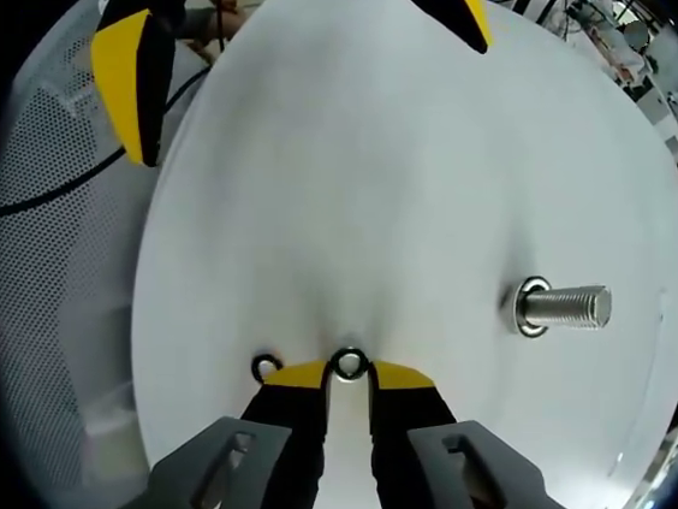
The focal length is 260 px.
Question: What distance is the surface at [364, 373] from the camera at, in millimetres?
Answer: 121

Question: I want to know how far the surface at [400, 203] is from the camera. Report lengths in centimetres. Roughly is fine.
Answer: 14

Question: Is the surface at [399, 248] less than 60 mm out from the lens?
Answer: no

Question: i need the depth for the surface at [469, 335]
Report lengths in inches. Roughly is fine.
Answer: 5

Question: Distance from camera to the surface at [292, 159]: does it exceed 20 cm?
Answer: no

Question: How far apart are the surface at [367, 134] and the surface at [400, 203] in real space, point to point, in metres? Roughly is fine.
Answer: 0.05

